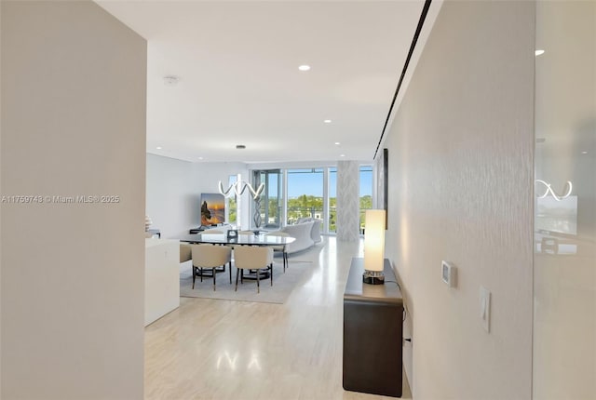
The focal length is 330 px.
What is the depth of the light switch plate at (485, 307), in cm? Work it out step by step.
Opposite edges: (486, 288), (486, 331)
True size ≈ 14.0 cm
Apparent size = 331 - 288 = 43 px
Distance from the camera = focal length * true size / apparent size = 330 * 14.0 / 43 = 107.4 cm
